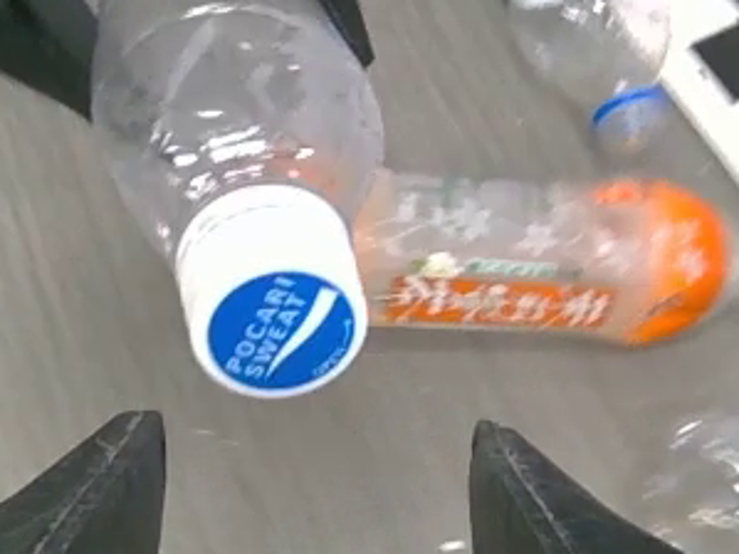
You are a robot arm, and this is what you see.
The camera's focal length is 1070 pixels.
After rotating the picture half a turn, is the white cap seen at [263, 260] on the left or right of the orange-labelled bottle seen at [606, 260]? Answer: Right.
Which direction, right or left, would the orange-labelled bottle seen at [606, 260] need to go to end up on the other side of the white cap seen at [263, 260] as seen by the camera? Answer: Left.
Of the statements the white cap seen at [263, 260] is nearer or the orange-labelled bottle seen at [606, 260] is nearer, regarding closeness to the lens, which one is an error? Answer: The orange-labelled bottle is nearer.
